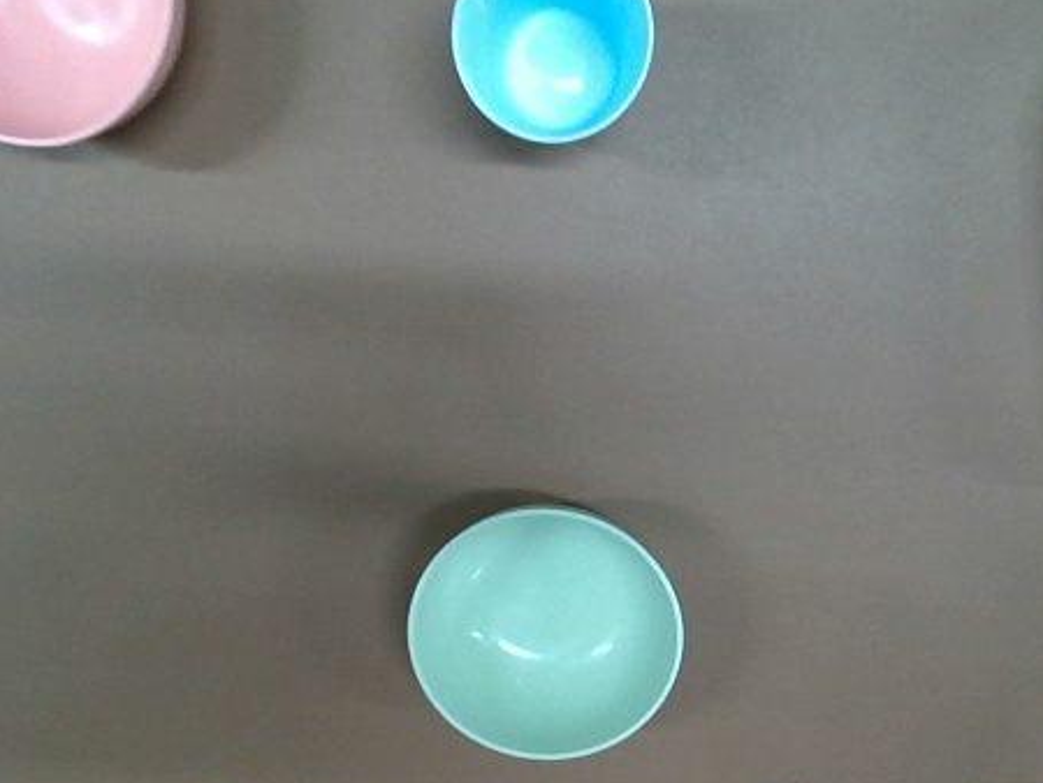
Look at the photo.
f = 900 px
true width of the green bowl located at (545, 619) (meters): 0.133
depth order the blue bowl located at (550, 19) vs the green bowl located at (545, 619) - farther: green bowl
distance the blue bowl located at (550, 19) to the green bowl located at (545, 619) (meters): 0.296
